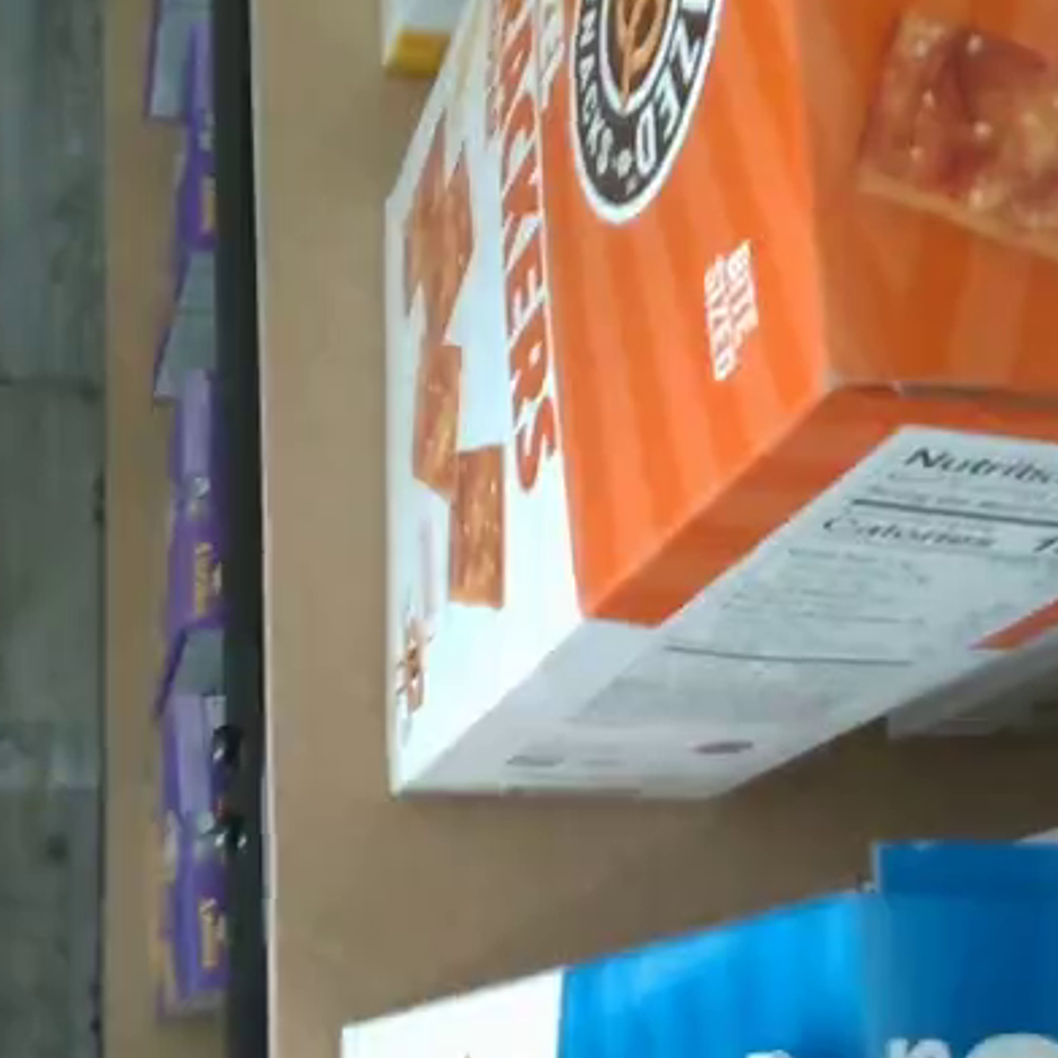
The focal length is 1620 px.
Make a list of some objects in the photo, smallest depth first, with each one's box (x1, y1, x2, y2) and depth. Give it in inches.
1. purple box: [157, 696, 229, 1015]; 29.3 in
2. purple box: [162, 370, 224, 699]; 31.2 in
3. purple box: [154, 24, 216, 399]; 37.0 in

